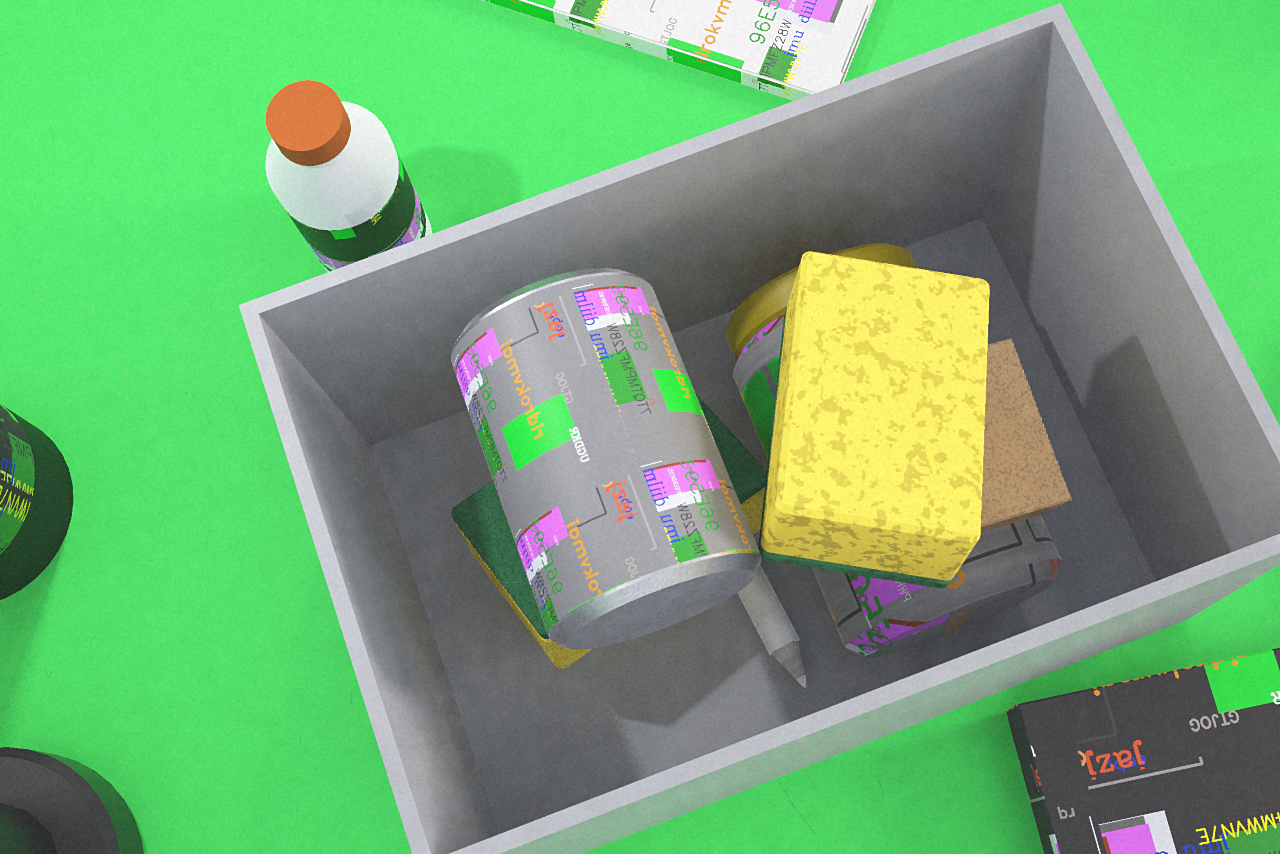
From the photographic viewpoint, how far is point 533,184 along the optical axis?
72.4 cm

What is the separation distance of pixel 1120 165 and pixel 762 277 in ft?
0.59

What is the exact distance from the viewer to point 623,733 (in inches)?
25.57

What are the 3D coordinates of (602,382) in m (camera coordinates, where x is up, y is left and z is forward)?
(0.014, 0.012, 0.501)

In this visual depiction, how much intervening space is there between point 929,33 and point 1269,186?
16.7 cm

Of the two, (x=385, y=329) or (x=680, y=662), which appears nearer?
(x=385, y=329)

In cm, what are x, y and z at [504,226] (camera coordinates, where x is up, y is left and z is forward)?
(6.8, 4.6, 53.7)

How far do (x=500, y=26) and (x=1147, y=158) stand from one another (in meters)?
0.30

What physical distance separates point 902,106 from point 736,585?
0.18 meters

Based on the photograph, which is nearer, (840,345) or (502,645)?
(840,345)

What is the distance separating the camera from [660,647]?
2.160 ft

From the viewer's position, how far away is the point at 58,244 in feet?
2.40

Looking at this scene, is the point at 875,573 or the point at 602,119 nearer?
the point at 875,573

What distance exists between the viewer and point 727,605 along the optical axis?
662 millimetres

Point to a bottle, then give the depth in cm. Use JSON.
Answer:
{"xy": [339, 176], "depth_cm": 62.0}

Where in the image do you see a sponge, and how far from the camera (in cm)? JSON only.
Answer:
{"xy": [878, 422], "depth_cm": 50.3}

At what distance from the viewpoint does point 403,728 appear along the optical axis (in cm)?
51.1

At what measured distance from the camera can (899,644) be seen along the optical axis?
2.016 feet

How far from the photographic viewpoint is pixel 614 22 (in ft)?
2.40
